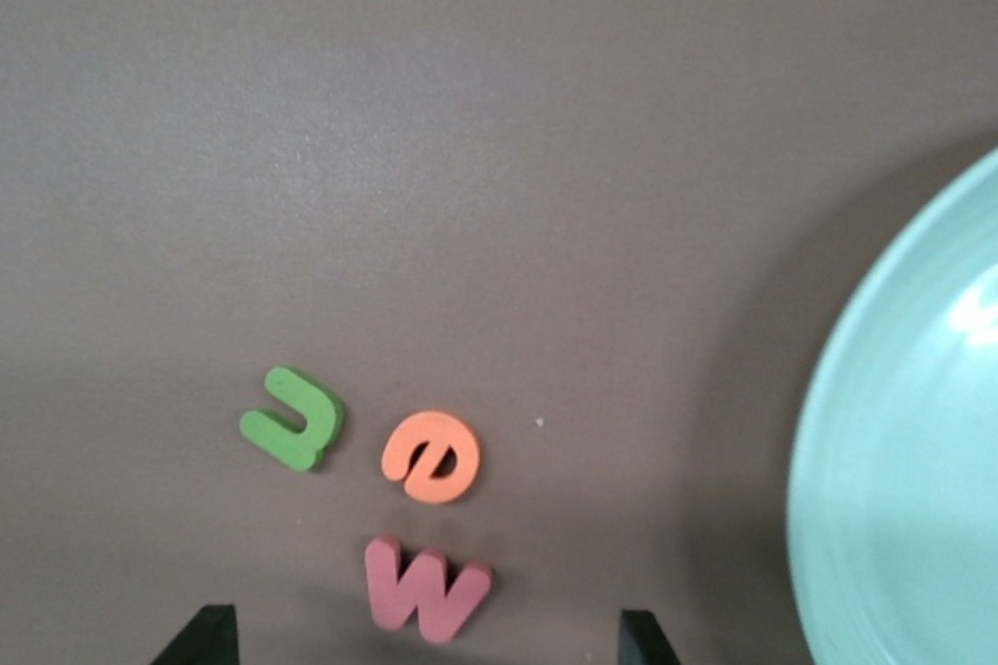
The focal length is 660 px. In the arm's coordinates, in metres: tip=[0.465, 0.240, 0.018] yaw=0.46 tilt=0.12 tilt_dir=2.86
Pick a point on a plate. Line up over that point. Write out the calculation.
Plate: pixel (902, 454)
Spot straight below the gripper: (443, 599)
Error right in the picture ≈ 0.123 m
Error up in the picture ≈ 0.041 m
Picture right, in the arm's axes = (cos(yaw), sin(yaw)) = (cos(0.46), sin(0.46)) = (0.896, 0.444)
Picture up, in the arm's axes = (-sin(yaw), cos(yaw)) = (-0.444, 0.896)
Move = error right * picture right + error up * picture up = 0.123 * (0.896, 0.444) + 0.041 * (-0.444, 0.896) = (0.092, 0.091) m
Target = tip + move = (0.465, 0.240) + (0.092, 0.091) = (0.557, 0.331) m
Length of the move = sqrt(0.092^2 + 0.091^2) = 0.129 m
Already lined up (within 0.02 m)? 0.129 >= 0.02, so no
